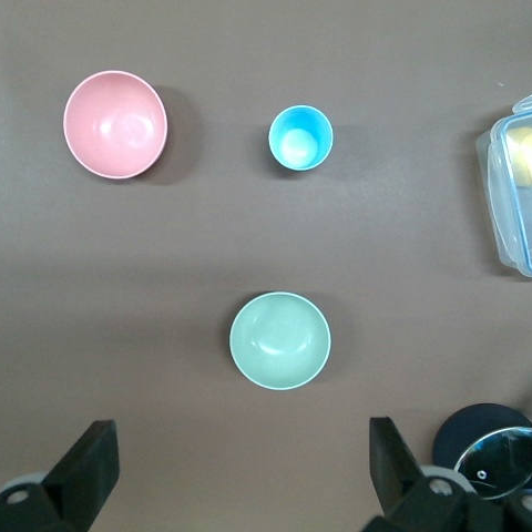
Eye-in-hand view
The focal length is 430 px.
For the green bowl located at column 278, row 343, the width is 136 mm.
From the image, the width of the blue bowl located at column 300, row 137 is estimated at 81 mm.
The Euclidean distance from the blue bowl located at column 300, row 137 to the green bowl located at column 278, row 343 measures 290 mm.
